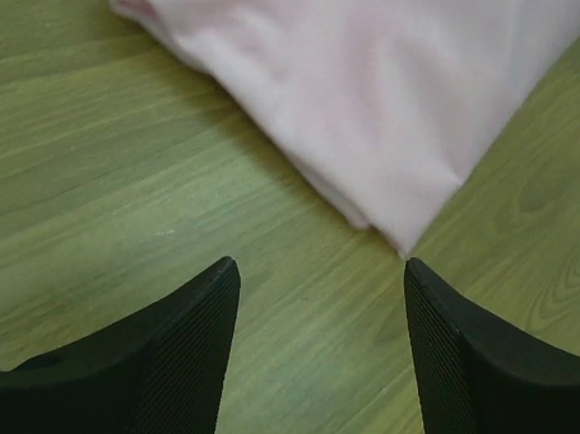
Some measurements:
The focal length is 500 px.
**I want to know how far pixel 147,51 is from the folded bright pink t-shirt @ 388,36.**
119 mm.

**I want to know how far pixel 186,138 is from pixel 175,432.**
167 mm.

**I want to know how far pixel 460,344 is from pixel 184,401.**
54 mm.

**I want to know how far pixel 506,182 is from pixel 490,325.**
281 mm.

**Quick one: depth of pixel 186,138?**
240 mm.

**Which object has the greater depth, the folded bright pink t-shirt @ 388,36 or pixel 184,401?**
The folded bright pink t-shirt @ 388,36.

**Which is the closer of the two, pixel 506,182 or pixel 490,325?**
Pixel 490,325.

**Compare pixel 175,432 with pixel 147,51: which one is closer to the camera?**
Pixel 175,432.

